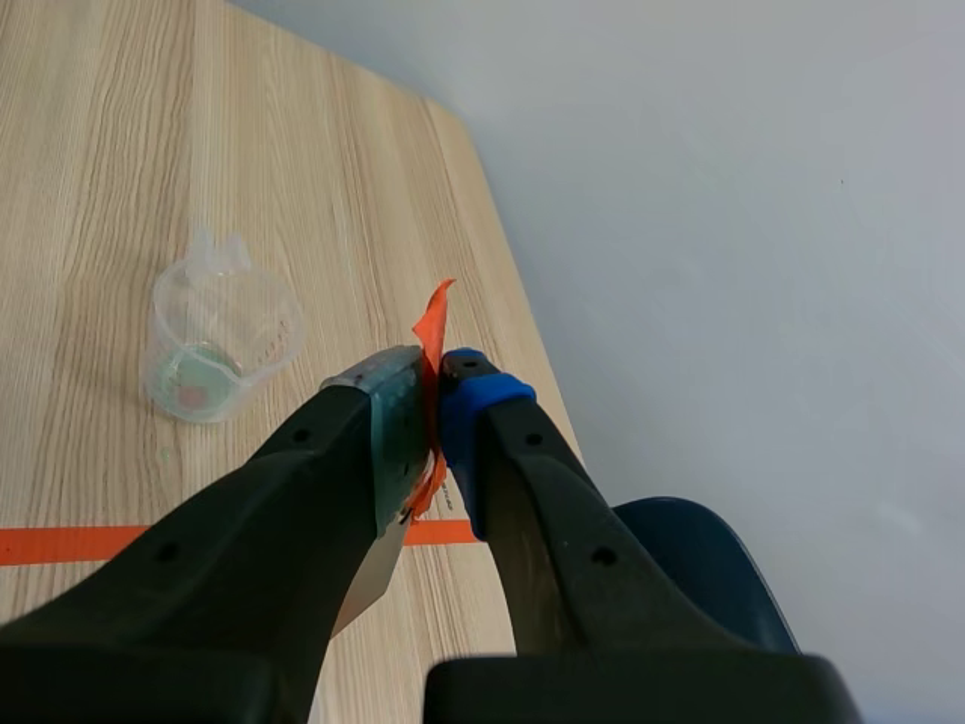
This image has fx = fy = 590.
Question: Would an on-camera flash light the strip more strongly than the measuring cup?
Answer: Yes

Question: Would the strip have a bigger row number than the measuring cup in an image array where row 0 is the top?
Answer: Yes

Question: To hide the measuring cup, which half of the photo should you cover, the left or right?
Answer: Left

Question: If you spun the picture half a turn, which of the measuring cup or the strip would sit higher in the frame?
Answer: The strip

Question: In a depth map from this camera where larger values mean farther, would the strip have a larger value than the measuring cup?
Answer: No

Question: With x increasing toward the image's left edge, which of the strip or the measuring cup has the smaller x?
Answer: The measuring cup

